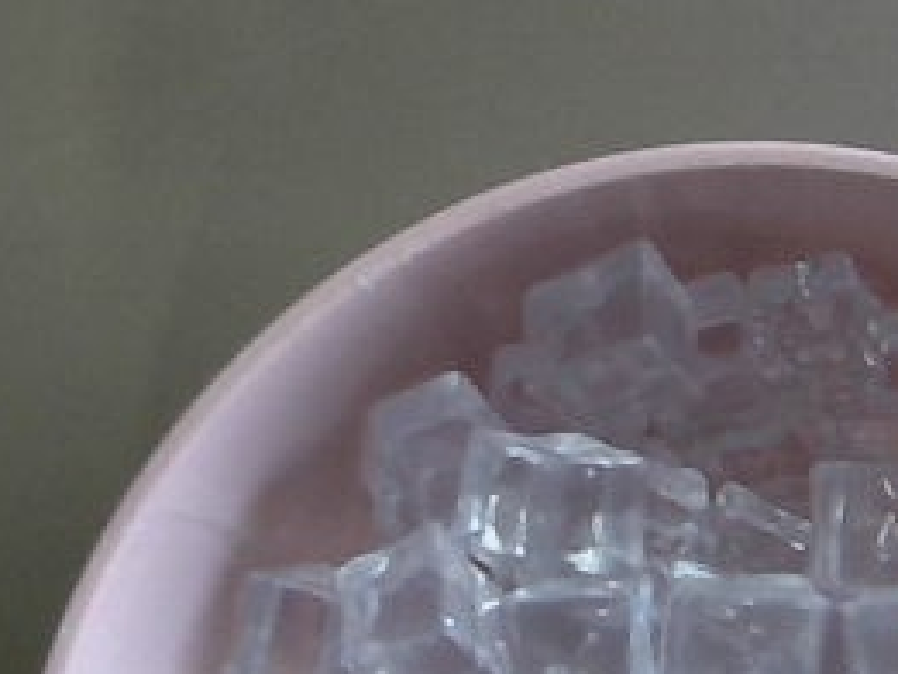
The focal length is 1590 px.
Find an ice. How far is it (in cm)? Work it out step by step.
Pixel: (738, 637)
Opposite edges: (660, 654), (822, 661)
Apparent span = √((822 - 660)² + (661 - 654)²) = 162 px
True span ≈ 2.6 cm
Depth = focal length · true span / apparent span = 1590 · 2.6 / 162 = 25.5 cm
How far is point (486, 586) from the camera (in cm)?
25.6
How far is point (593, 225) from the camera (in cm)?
24.2
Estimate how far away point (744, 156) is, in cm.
21.8
